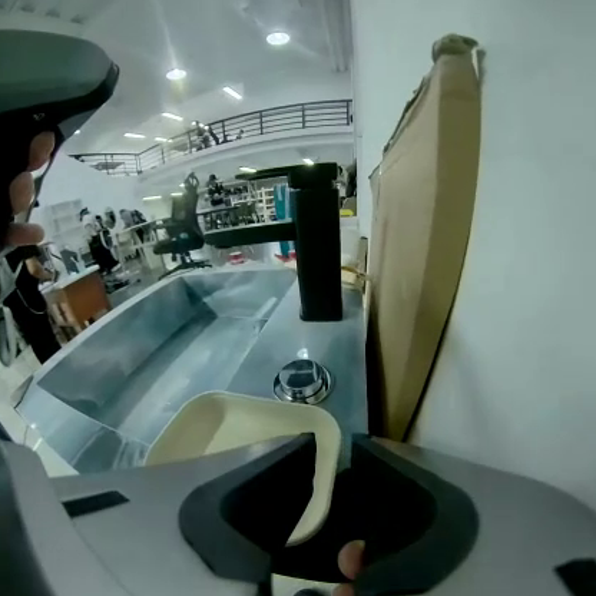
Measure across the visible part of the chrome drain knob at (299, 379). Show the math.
Real size ≈ 4.8 cm
Opposite edges: (276, 377), (332, 384)
Size in the image = √((332 − 276)² + (384 − 377)²) = 56 px
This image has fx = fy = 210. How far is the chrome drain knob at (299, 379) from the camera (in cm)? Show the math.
Depth = focal length × real size / size in the image = 210 × 4.8 / 56 = 18.0 cm
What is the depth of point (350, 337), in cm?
23.9
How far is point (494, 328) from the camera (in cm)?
6.3
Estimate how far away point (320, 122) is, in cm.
459.8
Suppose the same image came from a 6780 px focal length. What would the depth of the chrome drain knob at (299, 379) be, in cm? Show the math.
Depth = focal length × real size / size in the image = 6780 × 4.8 / 56 = 581.1 cm
